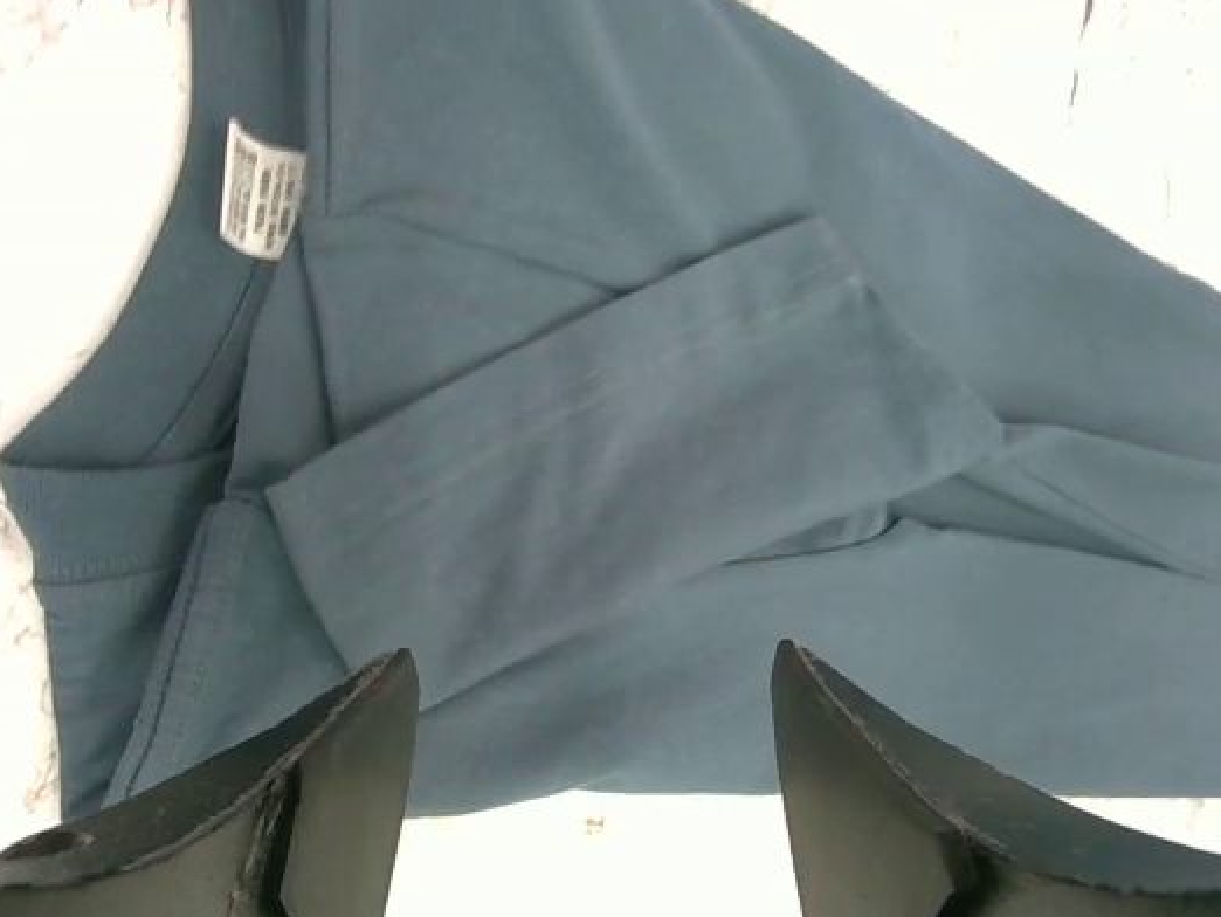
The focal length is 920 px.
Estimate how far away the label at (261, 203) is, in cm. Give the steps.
Real span ≈ 2.7 cm
Edges: (256, 257), (267, 143)
Apparent span = sqrt((267 - 256)^2 + (257 - 143)^2) = 115 px
Distance from the camera = focal length * real span / apparent span = 920 * 2.7 / 115 = 21.6 cm
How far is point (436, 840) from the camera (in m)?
0.25
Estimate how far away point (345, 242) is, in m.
0.23
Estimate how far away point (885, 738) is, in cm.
10.4
